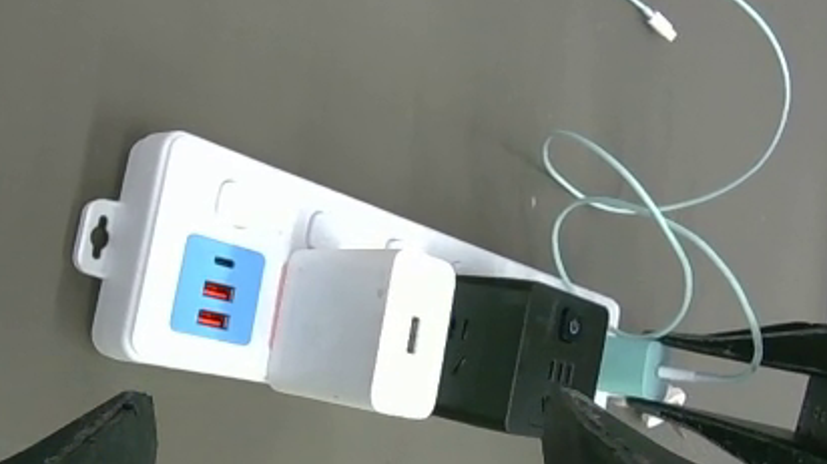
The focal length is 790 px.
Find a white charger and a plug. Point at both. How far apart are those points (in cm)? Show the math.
White charger: pixel (360, 328), depth ≈ 25.6 cm
Plug: pixel (524, 338), depth ≈ 29.4 cm
Offset in the image plane ≈ 6.3 cm
Depth offset = 29.4 - 25.6 = 3.8 cm
Distance = sqrt(offset in the image plane^2 + depth offset^2) = sqrt(6.3^2 + 3.8^2) = 7.4 cm
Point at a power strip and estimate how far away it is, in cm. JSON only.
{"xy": [203, 227], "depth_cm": 26.8}
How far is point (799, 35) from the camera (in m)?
0.700
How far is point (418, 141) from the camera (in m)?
0.378
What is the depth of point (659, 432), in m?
0.553
